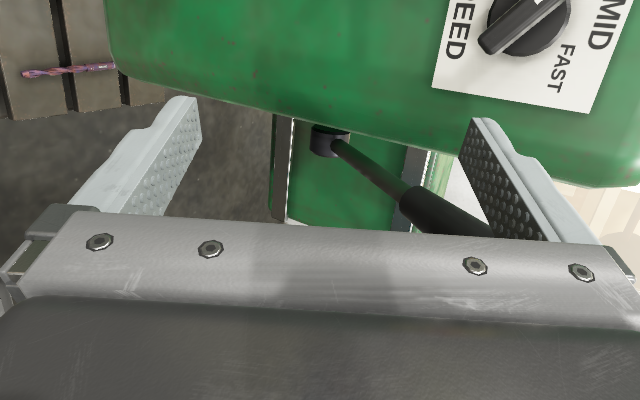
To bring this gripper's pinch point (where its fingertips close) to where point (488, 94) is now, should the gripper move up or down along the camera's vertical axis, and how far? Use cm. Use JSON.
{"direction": "up", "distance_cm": 3.1}

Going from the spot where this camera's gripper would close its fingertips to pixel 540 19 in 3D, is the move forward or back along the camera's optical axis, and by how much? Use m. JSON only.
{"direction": "forward", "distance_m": 0.024}

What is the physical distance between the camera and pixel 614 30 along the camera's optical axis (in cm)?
18.5

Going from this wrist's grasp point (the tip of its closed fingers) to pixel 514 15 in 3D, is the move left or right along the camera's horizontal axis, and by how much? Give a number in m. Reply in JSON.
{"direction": "right", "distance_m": 0.085}

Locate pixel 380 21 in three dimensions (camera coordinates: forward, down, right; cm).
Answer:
(24.1, -11.2, 3.8)

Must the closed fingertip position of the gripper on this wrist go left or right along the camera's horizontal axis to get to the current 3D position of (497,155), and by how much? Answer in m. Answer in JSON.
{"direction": "right", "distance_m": 0.056}

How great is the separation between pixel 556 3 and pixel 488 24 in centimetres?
3.7

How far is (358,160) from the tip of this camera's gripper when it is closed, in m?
0.137

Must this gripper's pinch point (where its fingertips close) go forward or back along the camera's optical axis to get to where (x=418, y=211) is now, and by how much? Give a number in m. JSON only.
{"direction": "forward", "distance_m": 0.061}

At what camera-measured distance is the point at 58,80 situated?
67.2 cm

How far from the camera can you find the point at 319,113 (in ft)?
0.955

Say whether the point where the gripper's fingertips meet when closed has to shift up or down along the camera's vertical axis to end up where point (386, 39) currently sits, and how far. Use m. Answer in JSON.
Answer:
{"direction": "up", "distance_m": 0.072}

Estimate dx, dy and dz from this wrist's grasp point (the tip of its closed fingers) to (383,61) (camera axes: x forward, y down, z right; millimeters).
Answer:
(87, -60, 36)

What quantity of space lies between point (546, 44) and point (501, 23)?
0.032 metres

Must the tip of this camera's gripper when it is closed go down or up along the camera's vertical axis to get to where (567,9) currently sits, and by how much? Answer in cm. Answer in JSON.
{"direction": "up", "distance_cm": 6.2}

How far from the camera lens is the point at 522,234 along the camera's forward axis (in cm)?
11.3

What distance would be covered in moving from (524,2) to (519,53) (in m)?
0.032

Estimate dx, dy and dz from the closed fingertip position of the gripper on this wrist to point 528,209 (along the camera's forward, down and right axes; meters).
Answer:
(-0.050, 0.033, 0.055)

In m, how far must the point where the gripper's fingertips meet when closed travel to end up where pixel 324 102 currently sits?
0.127

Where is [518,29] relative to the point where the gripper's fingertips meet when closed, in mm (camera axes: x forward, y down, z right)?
(17, -49, 87)
